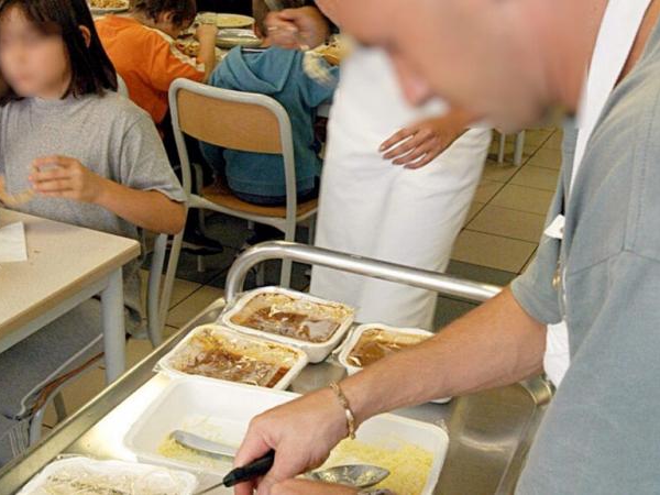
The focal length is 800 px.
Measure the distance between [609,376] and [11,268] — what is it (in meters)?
1.14

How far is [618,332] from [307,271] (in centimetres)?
239

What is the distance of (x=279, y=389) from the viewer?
0.98 m

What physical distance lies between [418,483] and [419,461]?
3 centimetres

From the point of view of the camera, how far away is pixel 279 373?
1.04 m

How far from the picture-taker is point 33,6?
4.86 ft

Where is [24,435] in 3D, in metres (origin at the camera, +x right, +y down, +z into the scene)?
(-0.55, 0.34, 1.44)

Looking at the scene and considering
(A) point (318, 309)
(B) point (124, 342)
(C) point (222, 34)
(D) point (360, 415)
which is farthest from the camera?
(C) point (222, 34)

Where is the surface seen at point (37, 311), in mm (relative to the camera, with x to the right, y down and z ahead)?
(-450, 99, 1225)

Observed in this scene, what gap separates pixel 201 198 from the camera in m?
2.34

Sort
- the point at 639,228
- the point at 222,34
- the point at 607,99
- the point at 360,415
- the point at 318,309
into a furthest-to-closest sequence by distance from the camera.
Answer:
the point at 222,34
the point at 318,309
the point at 360,415
the point at 639,228
the point at 607,99

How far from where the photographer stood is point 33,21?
4.85 ft

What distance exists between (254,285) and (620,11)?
2507mm

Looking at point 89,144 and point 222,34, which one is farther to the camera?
point 222,34

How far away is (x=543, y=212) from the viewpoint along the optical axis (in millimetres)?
3435

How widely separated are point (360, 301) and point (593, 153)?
1.33m

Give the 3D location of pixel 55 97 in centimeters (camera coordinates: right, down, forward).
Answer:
(-55, -30, 161)

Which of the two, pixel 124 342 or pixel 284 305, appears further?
pixel 124 342

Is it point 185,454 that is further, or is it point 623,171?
point 185,454

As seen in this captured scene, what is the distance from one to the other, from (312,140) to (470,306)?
0.76 m

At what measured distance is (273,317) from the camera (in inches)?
46.3

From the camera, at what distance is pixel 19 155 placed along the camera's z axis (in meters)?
1.62

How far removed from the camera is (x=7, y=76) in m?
1.53
